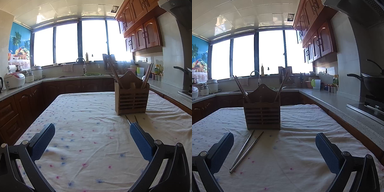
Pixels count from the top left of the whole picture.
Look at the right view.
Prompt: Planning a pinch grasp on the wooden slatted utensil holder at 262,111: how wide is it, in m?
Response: 0.135

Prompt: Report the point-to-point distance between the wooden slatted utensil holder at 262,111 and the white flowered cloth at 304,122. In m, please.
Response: 0.192

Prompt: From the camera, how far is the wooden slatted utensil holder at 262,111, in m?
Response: 0.355

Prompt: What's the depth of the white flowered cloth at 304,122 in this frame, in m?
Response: 0.411

